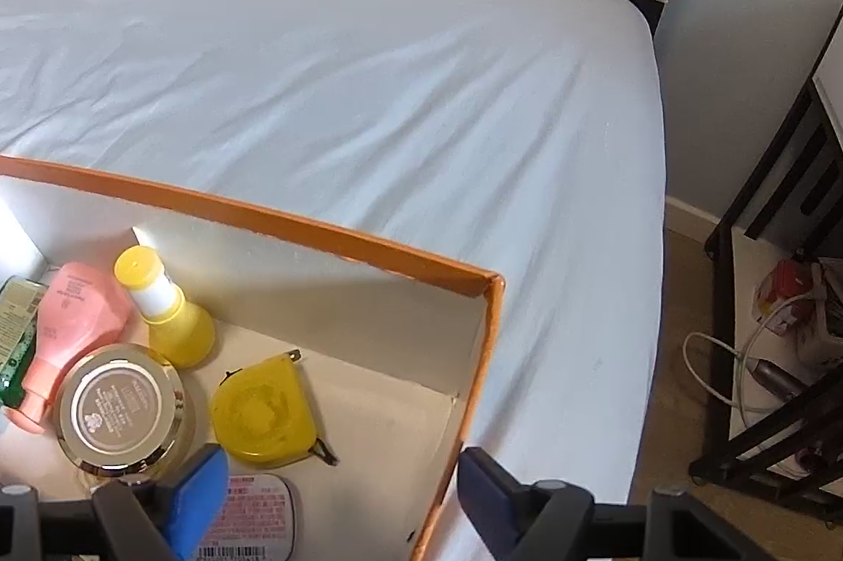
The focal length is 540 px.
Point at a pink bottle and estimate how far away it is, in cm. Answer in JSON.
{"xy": [75, 325], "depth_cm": 28.7}
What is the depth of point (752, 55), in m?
0.54
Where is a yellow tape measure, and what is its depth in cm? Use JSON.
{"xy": [267, 412], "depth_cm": 26.7}
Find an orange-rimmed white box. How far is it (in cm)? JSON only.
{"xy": [238, 219], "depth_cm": 23.2}
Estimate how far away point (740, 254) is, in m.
0.78
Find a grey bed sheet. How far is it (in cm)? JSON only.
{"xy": [281, 56], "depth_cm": 49.1}
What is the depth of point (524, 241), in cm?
36.8
